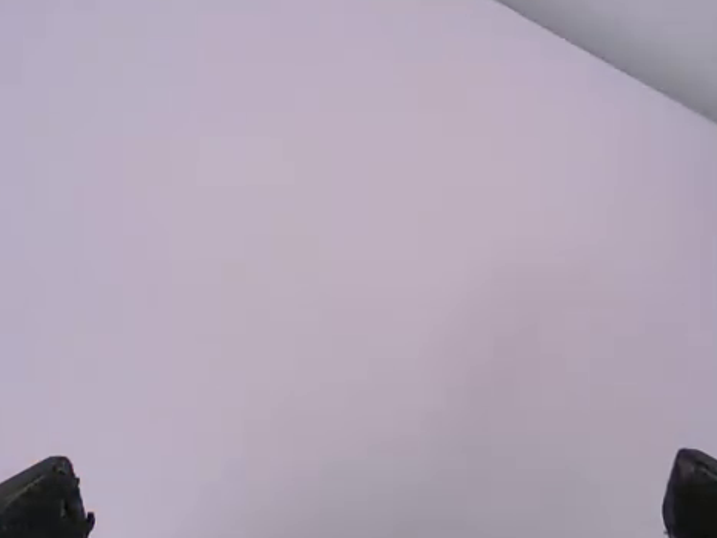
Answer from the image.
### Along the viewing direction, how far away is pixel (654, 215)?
11.0 inches

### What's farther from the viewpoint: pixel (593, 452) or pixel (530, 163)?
pixel (530, 163)

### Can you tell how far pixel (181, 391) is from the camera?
8.8 inches

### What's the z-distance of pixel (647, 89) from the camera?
12.4 inches

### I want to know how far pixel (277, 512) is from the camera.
8.2 inches

